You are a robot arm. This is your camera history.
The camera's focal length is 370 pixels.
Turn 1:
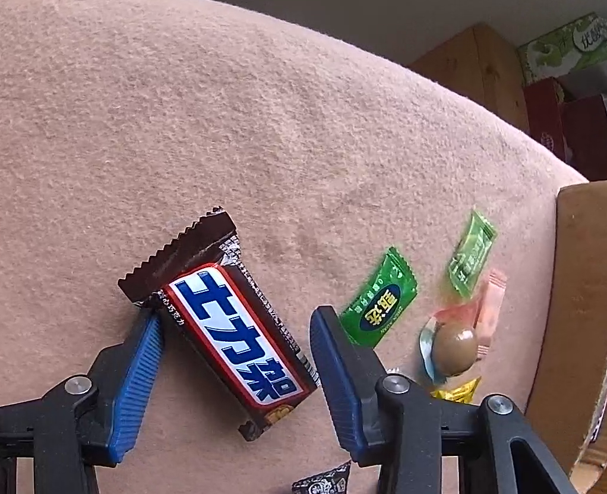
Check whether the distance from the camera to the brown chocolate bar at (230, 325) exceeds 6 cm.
Yes.

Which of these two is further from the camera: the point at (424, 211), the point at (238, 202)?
The point at (424, 211).

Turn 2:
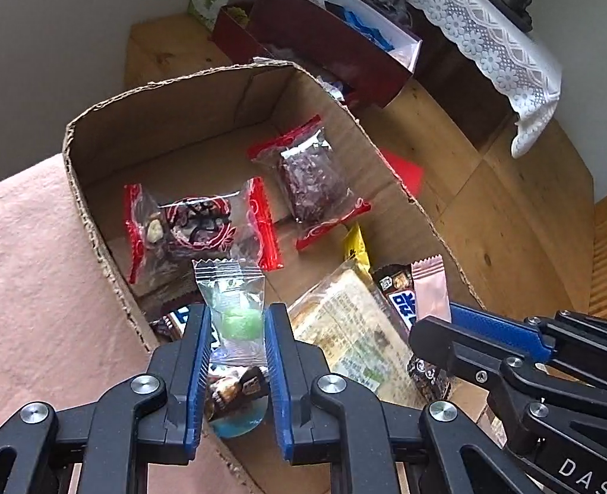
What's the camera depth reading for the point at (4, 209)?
16.5 cm.

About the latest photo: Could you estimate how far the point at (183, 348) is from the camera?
9.4 cm.

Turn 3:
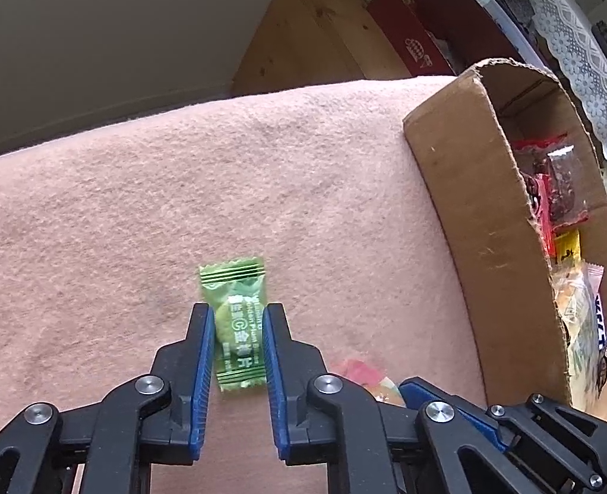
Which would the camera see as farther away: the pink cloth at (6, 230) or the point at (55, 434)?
The pink cloth at (6, 230).

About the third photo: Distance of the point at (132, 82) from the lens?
70.1 cm.

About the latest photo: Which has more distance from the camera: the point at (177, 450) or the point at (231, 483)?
The point at (231, 483).

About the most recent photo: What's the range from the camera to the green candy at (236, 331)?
12.5 cm.

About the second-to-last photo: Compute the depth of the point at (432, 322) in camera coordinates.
14.0 cm.

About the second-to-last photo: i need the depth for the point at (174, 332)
17.5 cm.

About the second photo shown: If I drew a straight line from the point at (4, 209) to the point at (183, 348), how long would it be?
16.9 cm.

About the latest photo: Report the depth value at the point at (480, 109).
14.5 cm.

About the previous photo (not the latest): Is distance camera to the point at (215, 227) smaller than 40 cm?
Yes.

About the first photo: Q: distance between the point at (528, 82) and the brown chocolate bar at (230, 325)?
87.0 cm.

